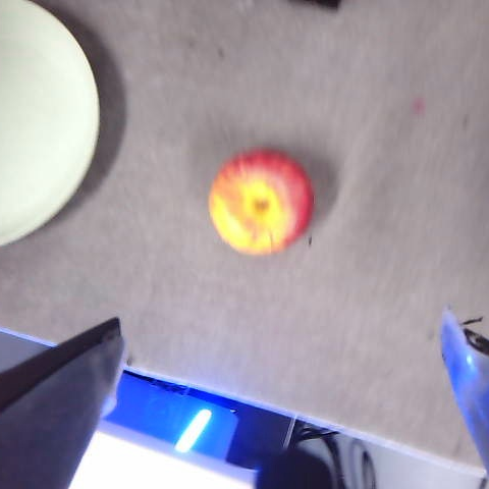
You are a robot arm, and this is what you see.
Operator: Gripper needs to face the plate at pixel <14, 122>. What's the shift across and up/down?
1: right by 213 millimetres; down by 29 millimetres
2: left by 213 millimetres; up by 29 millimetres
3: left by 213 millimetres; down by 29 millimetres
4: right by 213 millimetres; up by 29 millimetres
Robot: 2: left by 213 millimetres; up by 29 millimetres
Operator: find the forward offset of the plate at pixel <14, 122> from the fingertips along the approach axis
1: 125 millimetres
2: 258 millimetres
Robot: 2: 258 millimetres
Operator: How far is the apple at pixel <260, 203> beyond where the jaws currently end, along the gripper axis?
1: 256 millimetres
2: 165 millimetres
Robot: 2: 165 millimetres
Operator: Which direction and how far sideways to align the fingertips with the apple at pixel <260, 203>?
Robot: left by 17 millimetres
